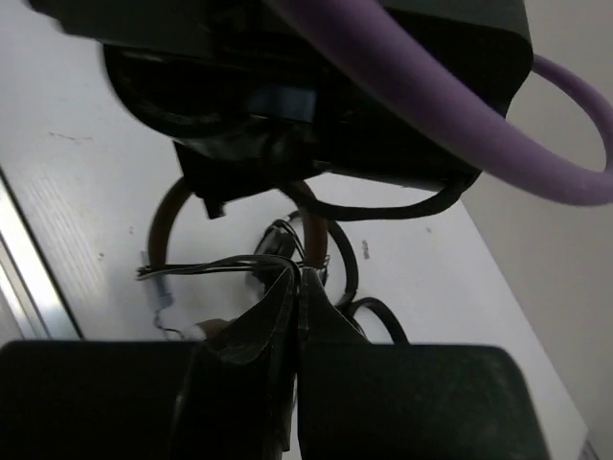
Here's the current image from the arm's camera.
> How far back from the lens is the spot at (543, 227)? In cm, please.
68.7
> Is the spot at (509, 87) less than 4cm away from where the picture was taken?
no
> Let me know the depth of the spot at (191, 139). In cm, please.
11.7
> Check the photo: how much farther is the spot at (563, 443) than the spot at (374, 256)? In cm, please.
10.7
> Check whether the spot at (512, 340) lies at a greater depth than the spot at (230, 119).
yes
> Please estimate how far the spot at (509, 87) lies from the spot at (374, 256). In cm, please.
51.2
